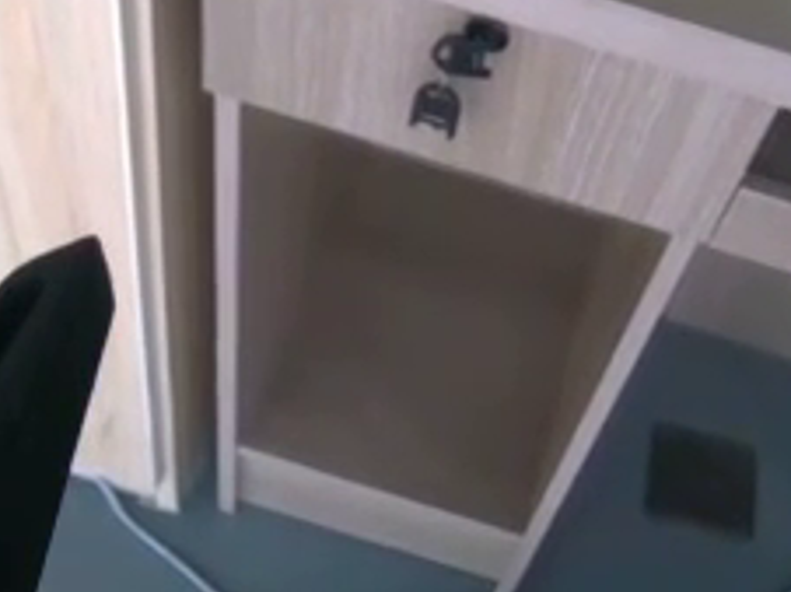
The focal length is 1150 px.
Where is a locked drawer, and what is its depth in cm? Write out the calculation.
Position in the image: (589, 127)
Edges: (203, 7), (742, 171)
Size in pixels = √((742 − 203)² + (171 − 7)²) = 563 px
Actual size ≈ 28.7 cm
Depth = focal length × actual size ÷ size in pixels = 1150 × 28.7 ÷ 563 = 58.6 cm
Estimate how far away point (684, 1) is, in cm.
52.0
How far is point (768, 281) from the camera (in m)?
1.21
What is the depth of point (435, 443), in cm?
103.7
